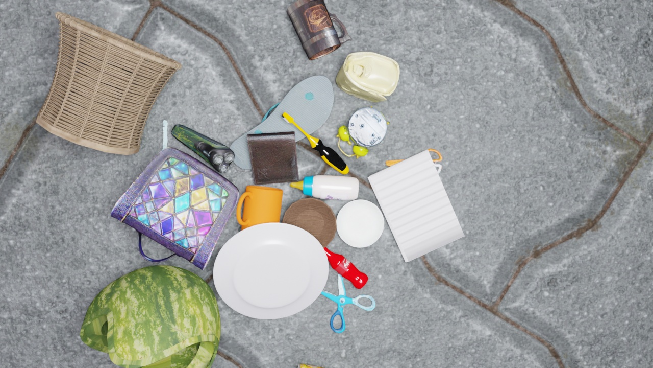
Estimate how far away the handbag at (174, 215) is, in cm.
94.5
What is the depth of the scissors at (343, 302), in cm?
104.0
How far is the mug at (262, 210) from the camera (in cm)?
97.2
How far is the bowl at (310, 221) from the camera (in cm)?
101.4
